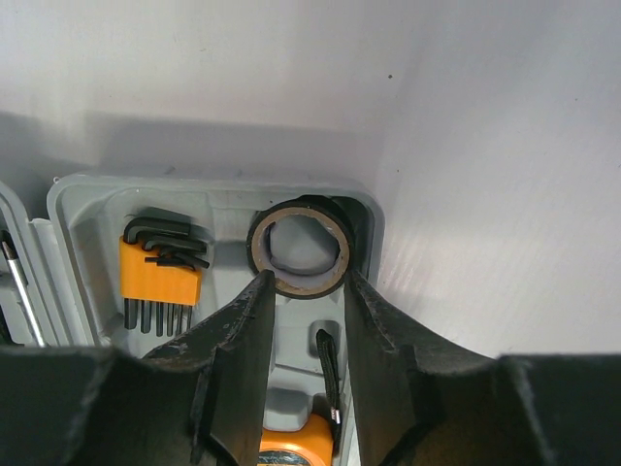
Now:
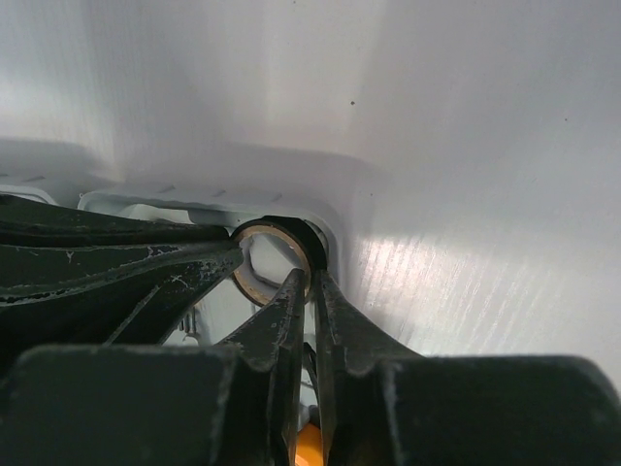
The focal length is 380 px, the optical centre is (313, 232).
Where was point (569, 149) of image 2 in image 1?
[583, 128]
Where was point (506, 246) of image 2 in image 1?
[521, 218]
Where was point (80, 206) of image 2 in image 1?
[51, 194]
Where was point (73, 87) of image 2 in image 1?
[29, 40]
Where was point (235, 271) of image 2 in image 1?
[257, 259]
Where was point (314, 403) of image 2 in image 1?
[321, 391]
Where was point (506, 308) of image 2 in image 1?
[514, 275]
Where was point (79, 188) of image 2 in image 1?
[29, 175]
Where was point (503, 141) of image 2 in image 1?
[531, 120]
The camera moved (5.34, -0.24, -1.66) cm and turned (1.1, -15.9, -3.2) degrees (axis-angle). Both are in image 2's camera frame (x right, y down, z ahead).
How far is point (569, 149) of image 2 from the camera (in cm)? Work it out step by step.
Match in image 1: (583, 128)
Lens distortion: small
Without the rotation = (583, 128) rotated by (-1.1, 15.9, 3.2) degrees = (793, 129)
Shift in x = 793 - 569 = 224 px
Pixels from centre = 793 - 313 = 480 px
Depth = (focal length × move right - pixels from centre × move ahead) / shift = (380 × 5.34 - 480 × (-1.66)) / 224 = (2029.2 - (-796.8)) / 224 = 2826 / 224 = 12.6 cm
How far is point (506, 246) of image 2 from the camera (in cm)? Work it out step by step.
Match in image 1: (521, 218)
Lens distortion: small
Without the rotation = (521, 218) rotated by (-1.1, 15.9, 3.2) degrees = (688, 241)
Shift in x = 688 - 506 = 182 px
Pixels from centre = 688 - 313 = 375 px
Depth = (focal length × move right - pixels from centre × move ahead) / shift = (380 × 5.34 - 375 × (-1.66)) / 182 = (2029.2 - (-622.5)) / 182 = 2651.7 / 182 = 14.6 cm
